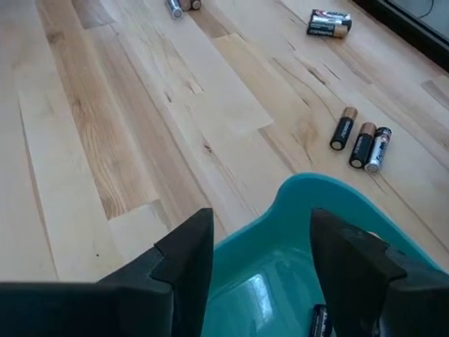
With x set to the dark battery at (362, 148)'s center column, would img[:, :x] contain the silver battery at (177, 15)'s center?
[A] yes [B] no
[A]
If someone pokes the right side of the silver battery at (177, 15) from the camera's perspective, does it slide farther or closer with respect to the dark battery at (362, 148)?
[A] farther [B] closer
[A]
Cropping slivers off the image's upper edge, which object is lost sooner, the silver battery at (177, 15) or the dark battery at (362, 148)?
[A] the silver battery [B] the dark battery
[A]
